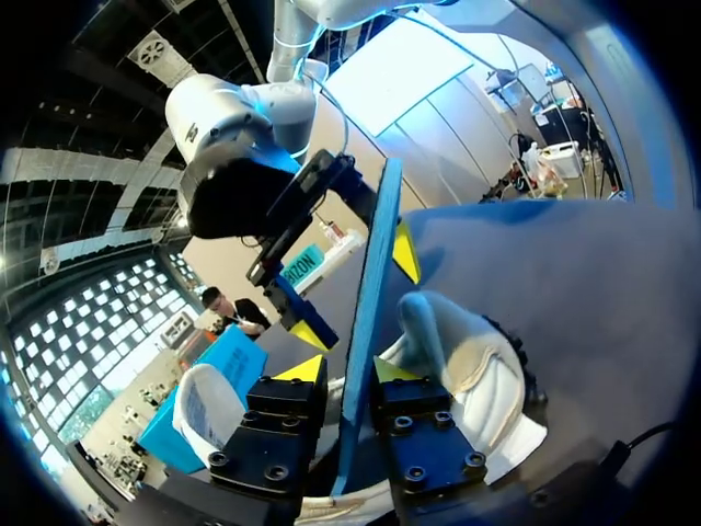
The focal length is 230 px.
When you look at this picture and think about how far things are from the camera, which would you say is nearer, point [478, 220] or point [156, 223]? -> Point [478, 220].
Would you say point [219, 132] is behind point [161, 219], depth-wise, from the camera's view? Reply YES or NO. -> NO.
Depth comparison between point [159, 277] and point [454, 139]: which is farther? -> Point [159, 277].
